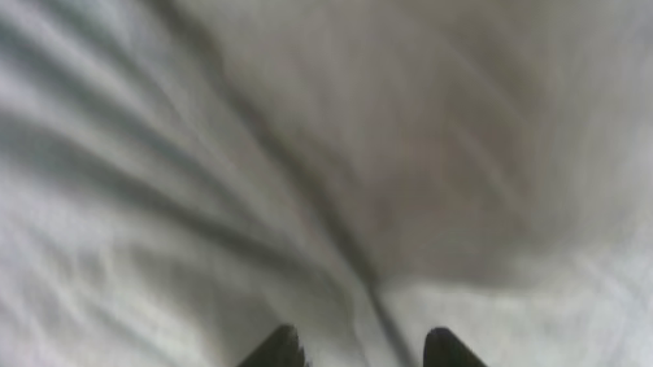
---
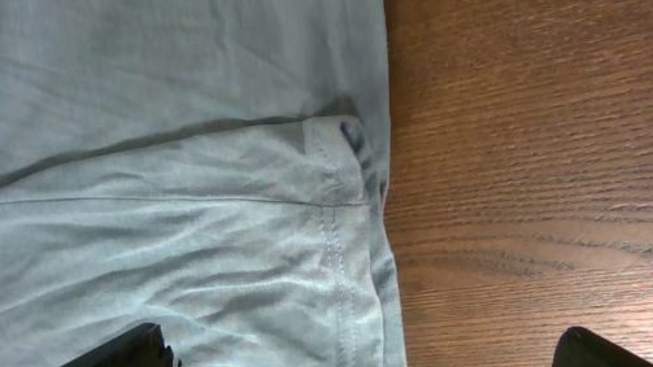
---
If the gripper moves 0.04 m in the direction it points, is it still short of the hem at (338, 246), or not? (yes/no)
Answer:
yes
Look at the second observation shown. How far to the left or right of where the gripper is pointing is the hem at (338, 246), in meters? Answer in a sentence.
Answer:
Measured sideways from the fingers, the position of the hem at (338, 246) is 0.010 m to the left.
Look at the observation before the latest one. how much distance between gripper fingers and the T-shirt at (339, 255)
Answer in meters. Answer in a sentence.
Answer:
The separation between the fingertips and the T-shirt at (339, 255) measures 0.030 m.
